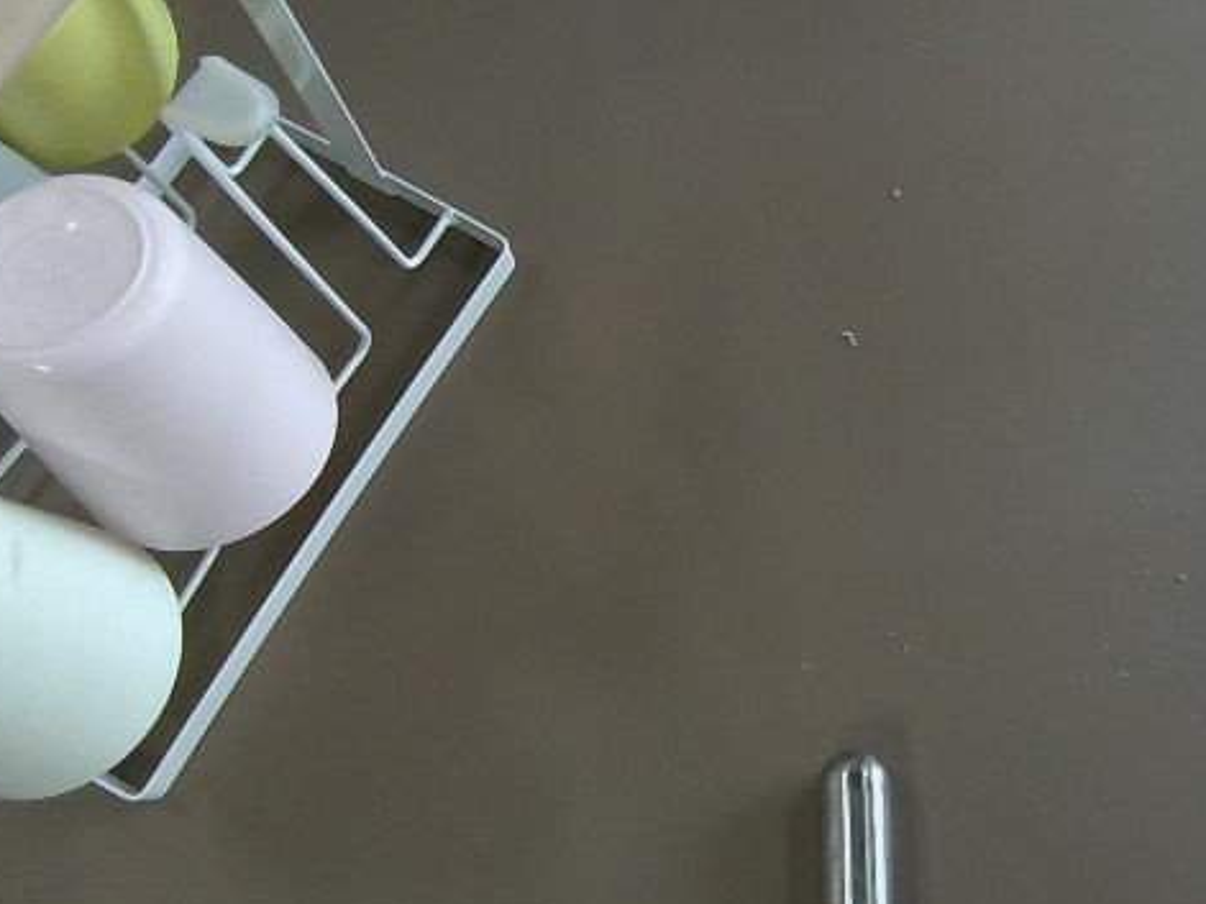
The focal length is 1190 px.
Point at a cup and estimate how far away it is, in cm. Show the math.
Location: (162, 393)
Opposite edges: (37, 453), (232, 271)
Span in the image = sqrt((232 - 37)**2 + (453 - 271)**2) = 267 px
Actual span ~ 6.3 cm
Depth = focal length * actual span / span in the image = 1190 * 6.3 / 267 = 28.1 cm
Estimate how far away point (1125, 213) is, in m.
0.462
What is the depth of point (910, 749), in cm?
40.8
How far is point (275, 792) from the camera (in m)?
0.394
